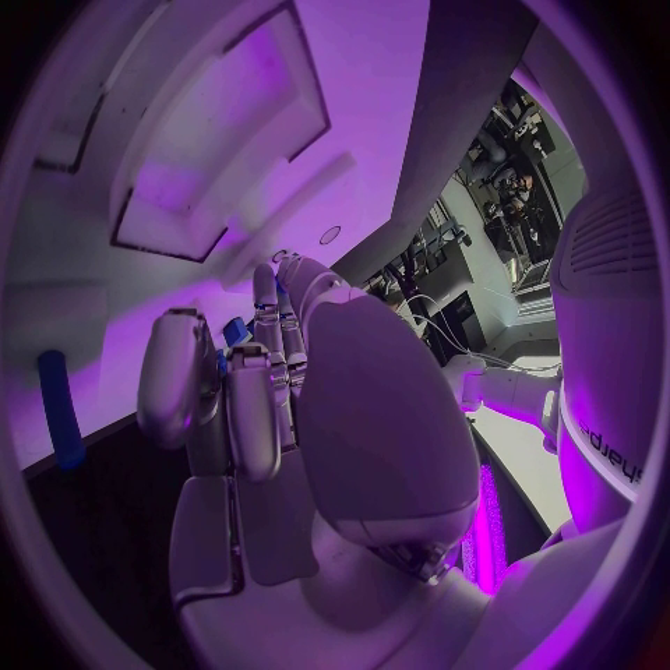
Prompt: Depth of the spot at (459, 187) from the viewer?
Response: 2200mm.

Prompt: Please tell me the depth of the spot at (479, 309) as seen from the camera.
Response: 2523mm.

Prompt: Checking: how far is the spot at (362, 197) from my camera right now?
Response: 142mm.

